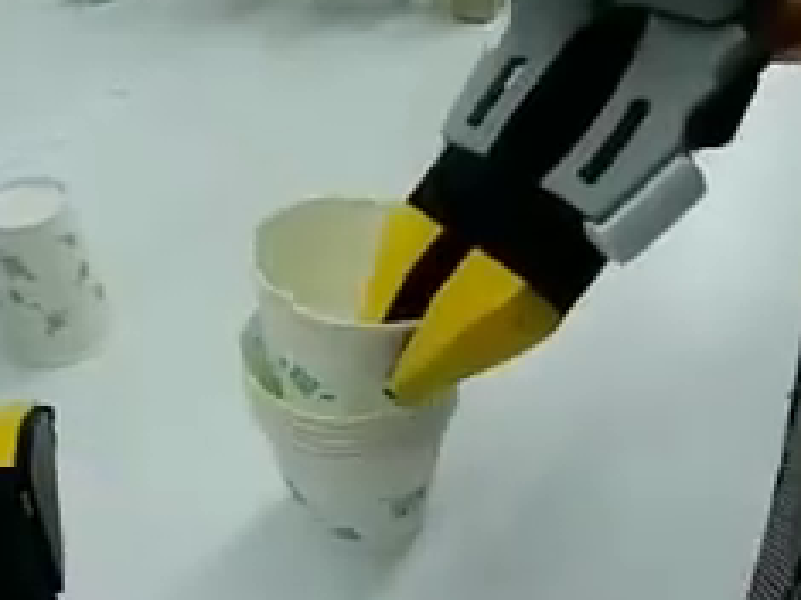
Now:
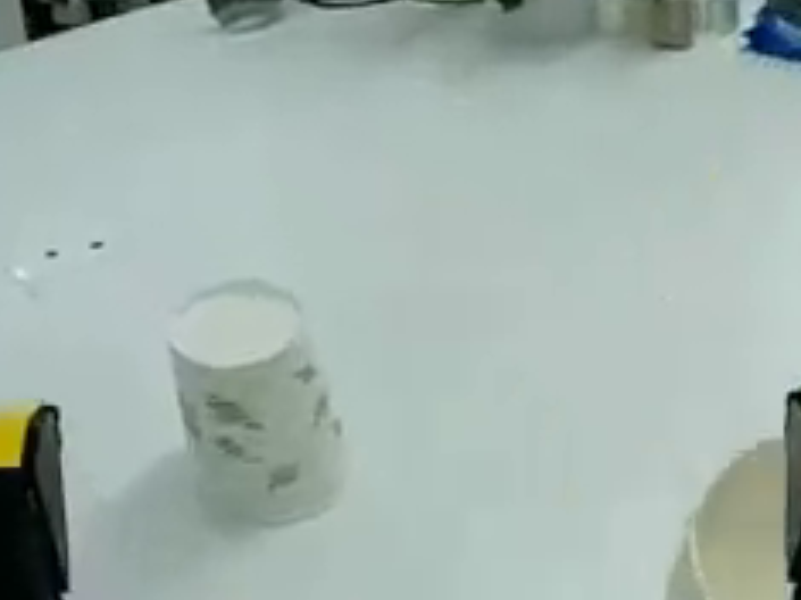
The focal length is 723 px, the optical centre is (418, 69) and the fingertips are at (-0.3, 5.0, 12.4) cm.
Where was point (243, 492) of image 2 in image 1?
[28, 335]
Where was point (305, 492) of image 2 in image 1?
[73, 337]
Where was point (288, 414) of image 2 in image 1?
[56, 270]
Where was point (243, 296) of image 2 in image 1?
[33, 186]
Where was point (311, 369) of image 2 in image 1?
[73, 238]
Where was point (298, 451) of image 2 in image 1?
[65, 301]
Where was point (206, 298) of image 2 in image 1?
[8, 188]
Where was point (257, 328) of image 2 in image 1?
[37, 206]
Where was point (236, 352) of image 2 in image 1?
[18, 219]
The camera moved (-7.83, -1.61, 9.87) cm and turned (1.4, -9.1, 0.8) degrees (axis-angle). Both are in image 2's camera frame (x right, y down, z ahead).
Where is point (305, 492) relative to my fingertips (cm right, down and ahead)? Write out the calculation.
Match in image 1: (73, 337)
Lens distortion: too large to triangulate
Depth by eye ≈ 25.0 cm
Right of the camera ≈ -4.5 cm
Down from the camera ≈ 16.8 cm
From the fingertips = (right, down, depth) − fingertips = (-4.5, 16.8, 25.0) − (-0.3, 5.0, 12.4) = (-4.2, 11.8, 12.6) cm
If I closed now, would that point be between the fingertips? no
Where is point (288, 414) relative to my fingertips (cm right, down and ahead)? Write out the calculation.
Match in image 1: (56, 270)
Lens distortion: large, but it mostly cancels out here
Corrected for the turn = (56, 270) rotated by (-1.4, 9.1, -0.8) degrees = (191, 280)
Disparity in y = 280 − 414 = -134 px
Pixels from centre = 280 − 69 = 211 px
Depth = (focal length × move down − pixels from centre × move ahead) / disparity = (723 × (-1.61) − 211 × 9.87) / (-134) = (-1164.03 − 2082.57) / (-134) = -3246.6 / (-134) = 24.2 cm
Right of the camera ≈ -4.8 cm
Down from the camera ≈ 12.7 cm
From the fingertips = (right, down, depth) − fingertips = (-4.8, 12.7, 24.2) − (-0.3, 5.0, 12.4) = (-4.5, 7.7, 11.8) cm
If I closed now, would that point be between the fingertips? no
